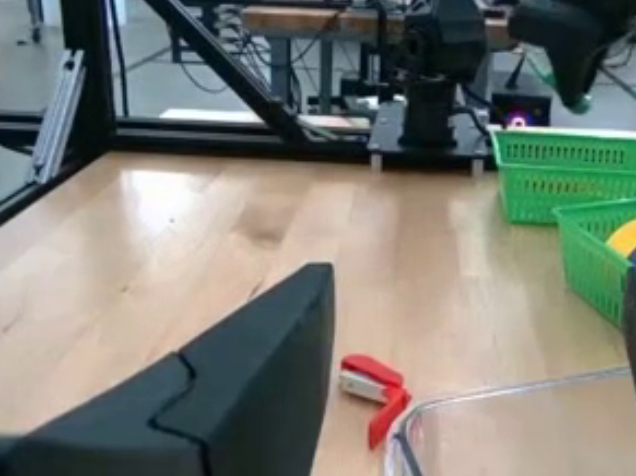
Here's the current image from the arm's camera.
Query: Depth estimate for the stapler remover located at (372,387), please. Tell me briefly.
Result: About 38.8 centimetres.
Query: Judging from the image, how far is the stapler remover located at (372,387) from the surface at (361,228)? Tell me briefly.
Result: roughly 23.6 centimetres
Query: Of the surface at (414,186) and the surface at (409,461), which is a longer way from the camera? Tell me briefly.
Result: The surface at (414,186), by depth.
Query: Estimate the distance between the camera and the surface at (591,341). Tell me briefly.
Result: Around 43.8 centimetres.
Query: Estimate how far from the lens the surface at (630,407) is. Tell me briefly.
Result: I'd estimate 38.0 centimetres.
Query: Is the surface at (202,381) located more distant from the camera compared to the surface at (361,228)? Write 1 for yes and 0 for no.
Result: 0
Query: What's the depth of the surface at (484,119) in this frame? Tell me briefly.
Result: I'd estimate 78.1 centimetres.
Query: Give me the direct distance from the surface at (484,119) to the surface at (414,186). Tell me briefly.
Result: Estimated: 14.8 centimetres.
